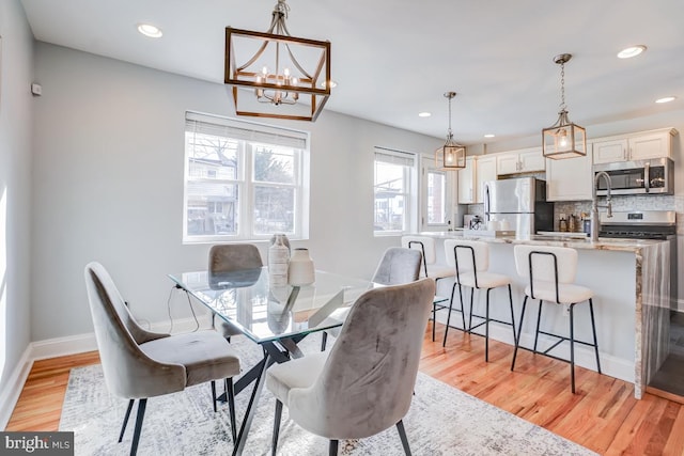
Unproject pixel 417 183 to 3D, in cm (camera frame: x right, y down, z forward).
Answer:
(119, -71, 533)

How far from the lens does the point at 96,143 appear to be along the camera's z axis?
2.83 m

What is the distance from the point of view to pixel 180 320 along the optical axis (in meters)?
3.23

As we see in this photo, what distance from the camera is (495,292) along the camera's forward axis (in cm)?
319

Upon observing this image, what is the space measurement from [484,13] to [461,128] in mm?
2953

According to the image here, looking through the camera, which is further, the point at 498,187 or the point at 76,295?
the point at 498,187

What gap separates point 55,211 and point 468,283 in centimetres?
340

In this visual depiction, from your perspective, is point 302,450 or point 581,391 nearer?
point 302,450

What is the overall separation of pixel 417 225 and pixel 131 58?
13.5ft

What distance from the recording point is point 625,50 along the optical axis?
2.66m

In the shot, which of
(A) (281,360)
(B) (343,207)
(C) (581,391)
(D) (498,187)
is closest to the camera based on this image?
(A) (281,360)

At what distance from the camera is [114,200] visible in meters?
2.91

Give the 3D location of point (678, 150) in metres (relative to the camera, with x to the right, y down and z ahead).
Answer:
(4.11, -0.95, 4.14)

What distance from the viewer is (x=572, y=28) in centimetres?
237

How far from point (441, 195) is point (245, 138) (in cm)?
354

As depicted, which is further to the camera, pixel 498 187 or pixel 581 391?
pixel 498 187

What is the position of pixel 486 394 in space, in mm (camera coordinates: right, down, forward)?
(940, 1082, 2199)

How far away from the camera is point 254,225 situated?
12.4 ft

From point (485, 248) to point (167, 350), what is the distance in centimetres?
237

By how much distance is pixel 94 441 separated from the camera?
1.68 m

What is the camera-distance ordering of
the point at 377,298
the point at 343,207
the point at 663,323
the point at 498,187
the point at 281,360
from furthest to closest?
the point at 498,187 → the point at 343,207 → the point at 663,323 → the point at 281,360 → the point at 377,298

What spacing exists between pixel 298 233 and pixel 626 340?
316cm

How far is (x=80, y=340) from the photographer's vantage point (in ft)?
9.20
